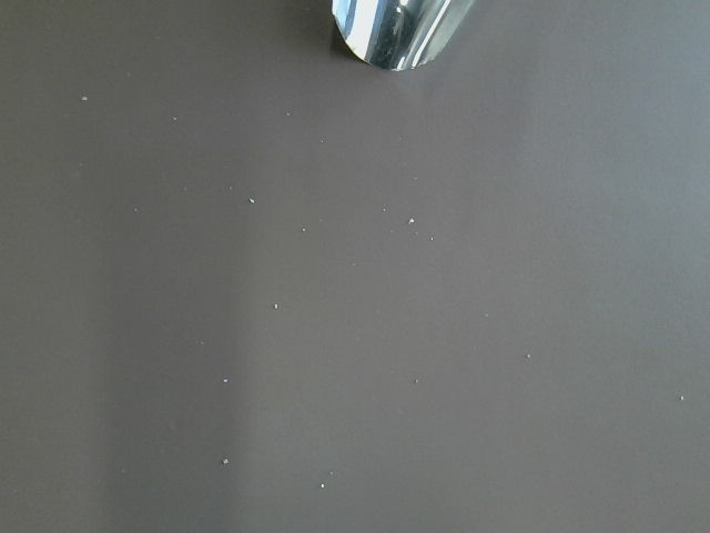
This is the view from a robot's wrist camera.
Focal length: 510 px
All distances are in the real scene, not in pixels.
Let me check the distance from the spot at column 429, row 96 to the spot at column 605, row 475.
It comes to 0.284m.
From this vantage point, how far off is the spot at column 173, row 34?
About 0.311m.
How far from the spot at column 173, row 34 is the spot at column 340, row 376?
Approximately 0.237m.
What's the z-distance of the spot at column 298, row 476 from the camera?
Its depth is about 0.345m.
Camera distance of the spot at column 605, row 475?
Maybe 0.355m.
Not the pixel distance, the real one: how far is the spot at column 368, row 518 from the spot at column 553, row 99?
roughly 0.302m
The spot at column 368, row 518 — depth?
Somewhere near 0.350m.
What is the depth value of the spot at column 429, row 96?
Close to 0.321m.
